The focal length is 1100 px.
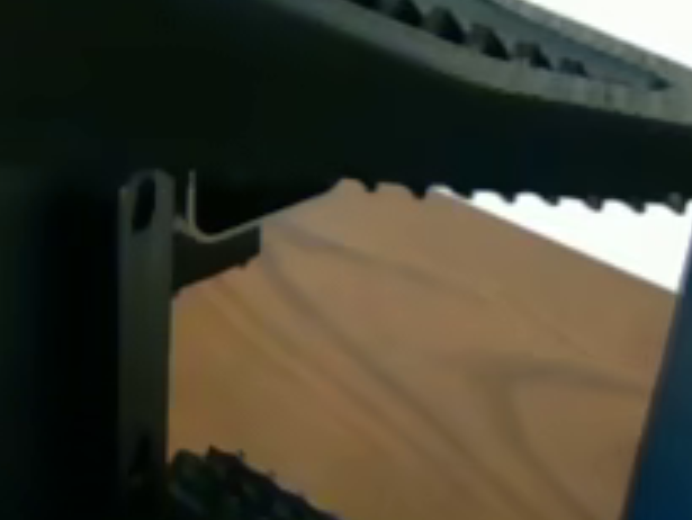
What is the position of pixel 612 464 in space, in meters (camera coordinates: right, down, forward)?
(0.108, 0.082, 0.429)

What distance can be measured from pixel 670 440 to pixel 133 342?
3.85 inches

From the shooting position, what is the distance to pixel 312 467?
0.47 metres

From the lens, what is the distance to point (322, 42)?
0.08 m

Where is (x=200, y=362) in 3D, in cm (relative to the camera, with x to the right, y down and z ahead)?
(-6.8, 5.1, 55.4)

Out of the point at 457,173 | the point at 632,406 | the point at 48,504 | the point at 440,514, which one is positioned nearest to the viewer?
the point at 457,173

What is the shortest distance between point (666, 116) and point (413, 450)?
1.252 feet

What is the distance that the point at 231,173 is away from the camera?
0.09 meters

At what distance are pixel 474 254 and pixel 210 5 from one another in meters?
0.51

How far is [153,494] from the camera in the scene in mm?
169

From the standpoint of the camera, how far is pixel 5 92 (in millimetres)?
79

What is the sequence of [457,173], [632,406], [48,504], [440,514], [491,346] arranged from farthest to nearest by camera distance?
[491,346] > [632,406] > [440,514] > [48,504] > [457,173]

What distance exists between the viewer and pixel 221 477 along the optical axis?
17.3 cm

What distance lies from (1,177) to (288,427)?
0.40m

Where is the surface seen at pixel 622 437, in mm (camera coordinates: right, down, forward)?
(115, 73, 441)

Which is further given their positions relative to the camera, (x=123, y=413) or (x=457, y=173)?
(x=123, y=413)

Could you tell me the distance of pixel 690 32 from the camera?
0.44 meters

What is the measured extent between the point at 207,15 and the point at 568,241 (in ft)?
1.68

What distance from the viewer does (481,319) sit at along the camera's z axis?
1.755ft

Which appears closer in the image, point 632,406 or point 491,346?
point 632,406

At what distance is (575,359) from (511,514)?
10.1 cm

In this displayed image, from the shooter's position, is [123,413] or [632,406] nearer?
[123,413]

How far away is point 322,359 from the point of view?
0.54 m
